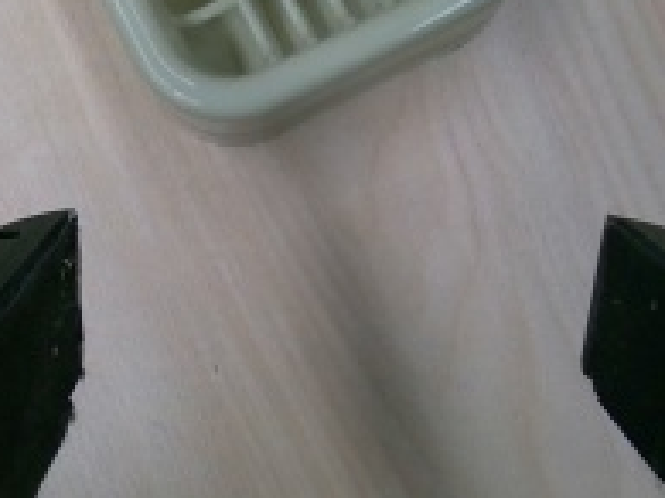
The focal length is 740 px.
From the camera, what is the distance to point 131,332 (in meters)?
0.172

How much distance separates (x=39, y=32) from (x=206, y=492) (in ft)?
0.379

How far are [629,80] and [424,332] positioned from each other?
2.97 inches

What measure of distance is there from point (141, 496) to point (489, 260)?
9.8 cm

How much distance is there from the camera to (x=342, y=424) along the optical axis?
177 mm

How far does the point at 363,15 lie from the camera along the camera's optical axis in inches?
6.12

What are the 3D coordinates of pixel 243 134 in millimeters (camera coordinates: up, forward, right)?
(25, 158, -19)

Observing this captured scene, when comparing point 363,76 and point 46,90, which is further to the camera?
point 46,90

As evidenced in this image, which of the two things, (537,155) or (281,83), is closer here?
(281,83)

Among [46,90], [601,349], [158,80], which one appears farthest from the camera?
[46,90]

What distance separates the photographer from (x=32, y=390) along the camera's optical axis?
3.01 inches

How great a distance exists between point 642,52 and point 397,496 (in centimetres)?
11.8

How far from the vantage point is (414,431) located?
0.178 meters

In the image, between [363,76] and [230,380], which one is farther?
[230,380]

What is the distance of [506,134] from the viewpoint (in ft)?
0.576

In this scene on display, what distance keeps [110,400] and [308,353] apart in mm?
48

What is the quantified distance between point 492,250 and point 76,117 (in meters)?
0.102

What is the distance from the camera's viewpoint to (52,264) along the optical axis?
0.081 m

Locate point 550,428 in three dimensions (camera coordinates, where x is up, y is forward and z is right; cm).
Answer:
(-4.1, 18.0, 5.0)

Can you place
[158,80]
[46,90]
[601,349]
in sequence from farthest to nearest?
[46,90] > [158,80] > [601,349]

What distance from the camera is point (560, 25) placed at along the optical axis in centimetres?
17.5

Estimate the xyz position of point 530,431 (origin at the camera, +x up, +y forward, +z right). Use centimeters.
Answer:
(-4.2, 18.0, 4.5)

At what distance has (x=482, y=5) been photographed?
5.54 inches
